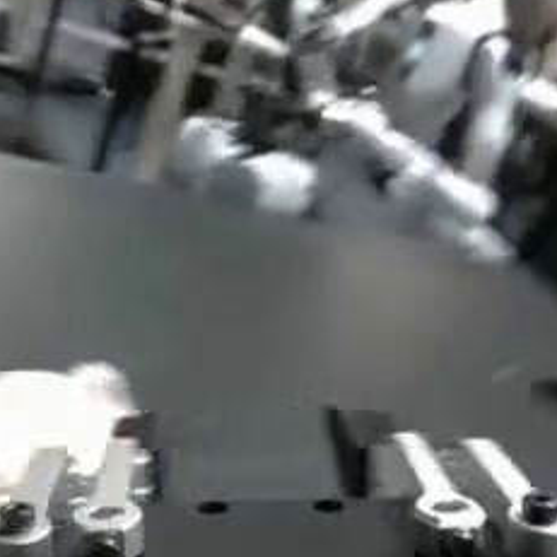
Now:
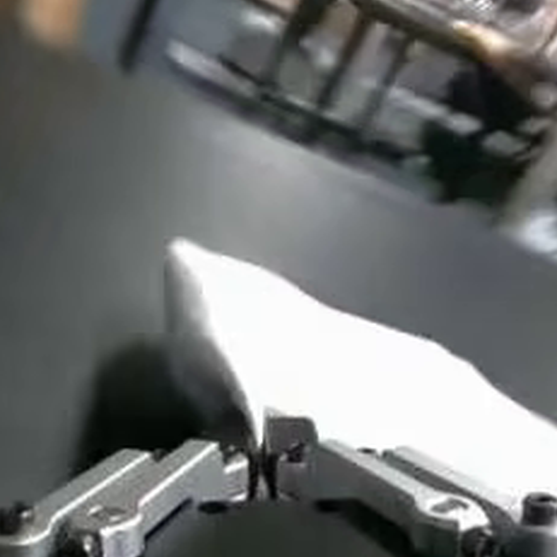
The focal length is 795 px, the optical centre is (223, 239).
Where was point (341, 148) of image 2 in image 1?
[17, 92]
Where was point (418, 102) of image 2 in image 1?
[97, 34]
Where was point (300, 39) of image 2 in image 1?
out of view
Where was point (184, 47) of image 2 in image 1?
out of view
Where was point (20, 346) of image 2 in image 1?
out of view
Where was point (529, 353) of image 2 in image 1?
out of view
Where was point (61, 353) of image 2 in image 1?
out of view
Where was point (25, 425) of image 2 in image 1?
out of view
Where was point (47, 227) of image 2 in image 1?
out of view
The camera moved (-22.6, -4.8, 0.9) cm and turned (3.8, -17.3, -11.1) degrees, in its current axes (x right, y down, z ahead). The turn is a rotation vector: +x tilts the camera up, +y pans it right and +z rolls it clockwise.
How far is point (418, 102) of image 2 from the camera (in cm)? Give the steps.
In image 1: (97, 34)
Lens distortion: small
With the camera's turn undone = (97, 34) rotated by (-3.8, 17.3, 11.1) degrees = (374, 92)
Disparity in x = 374 - 418 = -44 px
Pixels from centre = 374 - 223 = 151 px
Depth = (focal length * move right - pixels from centre * move ahead) / disparity = (795 * (-22.6) - 151 * 0.9) / (-44) = (-17967 - 135.9) / (-44) = -18102.9 / (-44) = 411.4 cm
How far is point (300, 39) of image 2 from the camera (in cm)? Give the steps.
In image 1: out of view, so can't triangulate
Depth: about 387.0 cm
